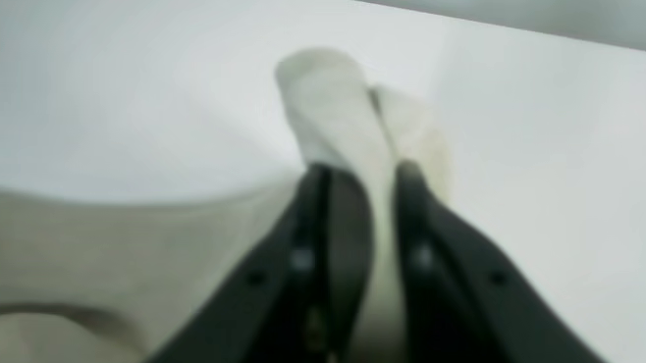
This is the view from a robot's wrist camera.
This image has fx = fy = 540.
pixel (x=86, y=267) depth (from camera): 15 inches
distance camera to pixel (x=380, y=55): 19 inches
depth to pixel (x=134, y=196): 17 inches
depth reading for pixel (x=230, y=186): 17 inches
